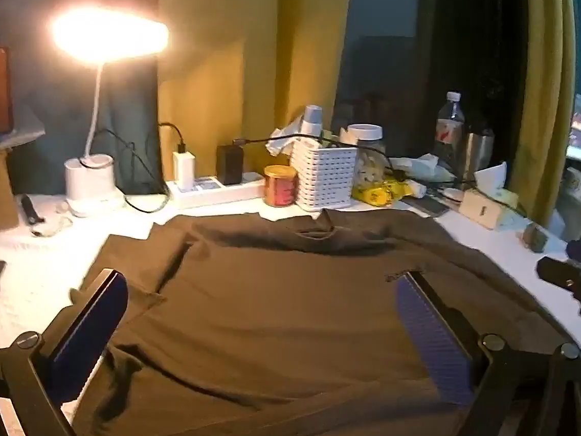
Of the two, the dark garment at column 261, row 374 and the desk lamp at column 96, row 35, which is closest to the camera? The dark garment.
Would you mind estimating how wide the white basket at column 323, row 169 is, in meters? 0.100 meters.
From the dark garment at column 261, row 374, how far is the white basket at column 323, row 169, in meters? 0.353 meters.
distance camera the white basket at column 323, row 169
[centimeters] 51.4 centimeters.
